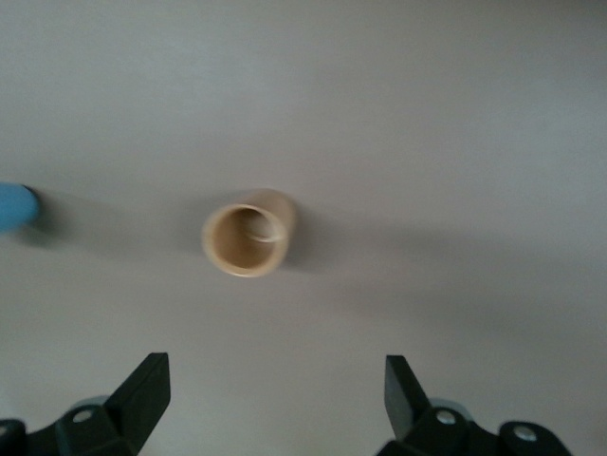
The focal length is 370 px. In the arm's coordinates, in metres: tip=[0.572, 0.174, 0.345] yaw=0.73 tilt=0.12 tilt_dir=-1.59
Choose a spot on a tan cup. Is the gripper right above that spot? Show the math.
Tan cup: pixel (248, 233)
Where the gripper would land: (316, 220)
Offset right in the picture ≈ -0.097 m
Offset up in the picture ≈ -0.019 m
Picture right, in the arm's axes = (cos(yaw), sin(yaw)) = (cos(0.73), sin(0.73)) = (0.745, 0.667)
Picture up, in the arm's axes = (-sin(yaw), cos(yaw)) = (-0.667, 0.745)
Move = offset right × picture right + offset up × picture up = -0.097 × (0.745, 0.667) + (-0.019) × (-0.667, 0.745) = (-0.060, -0.079) m
Goal = tip + move = (0.572, 0.174) + (-0.060, -0.079) = (0.512, 0.095) m
Distance to move = √((-0.060)² + (-0.079)²) = 0.099 m
Lined up (within 0.02 m)? 0.099 ≥ 0.02, so no
